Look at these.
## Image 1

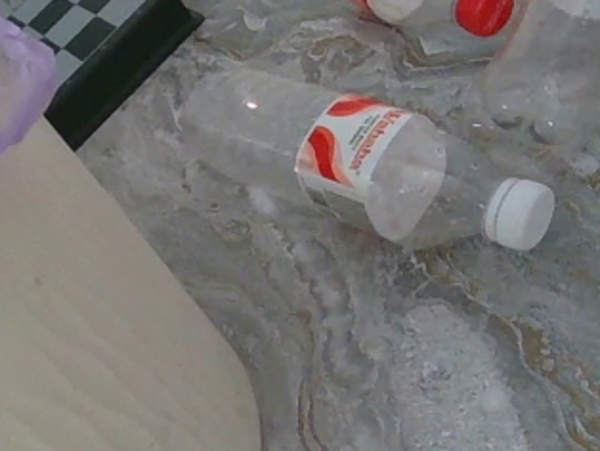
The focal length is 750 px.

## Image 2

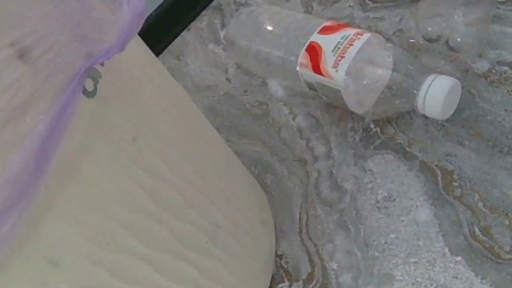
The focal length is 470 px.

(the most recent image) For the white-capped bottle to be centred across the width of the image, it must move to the left.
